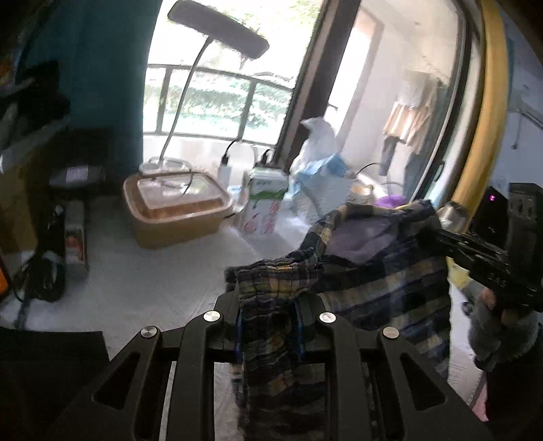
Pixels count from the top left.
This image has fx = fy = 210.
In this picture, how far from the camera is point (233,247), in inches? 12.5in
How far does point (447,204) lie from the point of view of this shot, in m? 0.414m
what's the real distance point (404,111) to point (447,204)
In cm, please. 146.4cm
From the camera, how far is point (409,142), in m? 1.362m
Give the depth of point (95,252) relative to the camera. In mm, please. 211mm
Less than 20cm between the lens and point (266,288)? Yep
